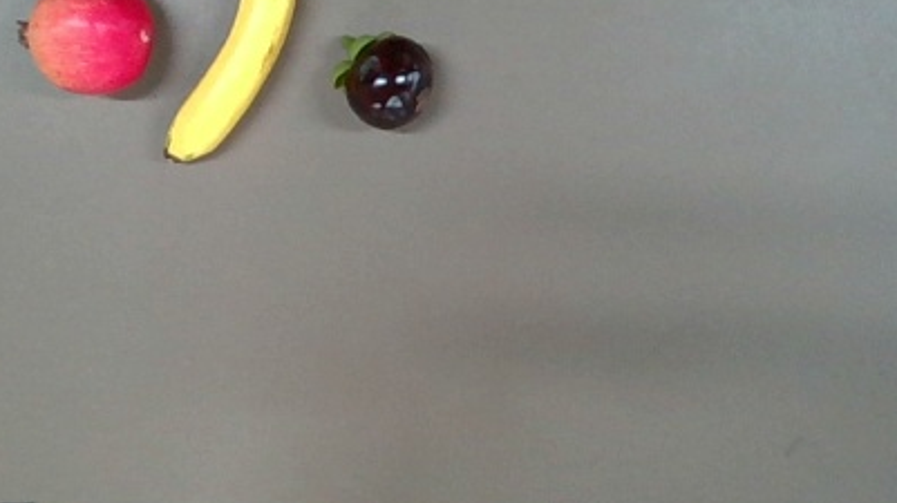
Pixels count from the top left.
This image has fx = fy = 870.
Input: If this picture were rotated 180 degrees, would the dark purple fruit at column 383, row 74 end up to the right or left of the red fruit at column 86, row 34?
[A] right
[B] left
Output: [B] left
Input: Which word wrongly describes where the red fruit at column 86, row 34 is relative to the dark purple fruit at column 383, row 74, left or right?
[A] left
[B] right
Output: [B] right
